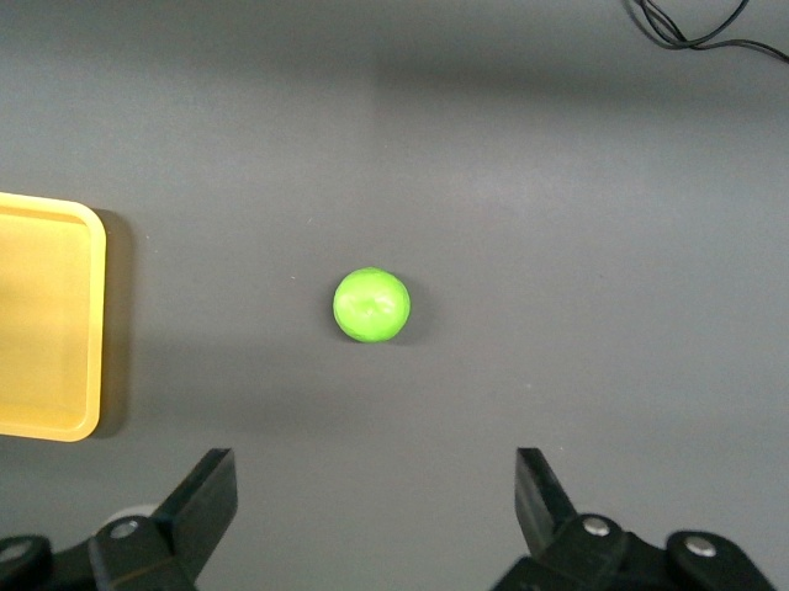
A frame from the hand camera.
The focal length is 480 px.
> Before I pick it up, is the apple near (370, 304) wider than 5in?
no
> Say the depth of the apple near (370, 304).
18.1in
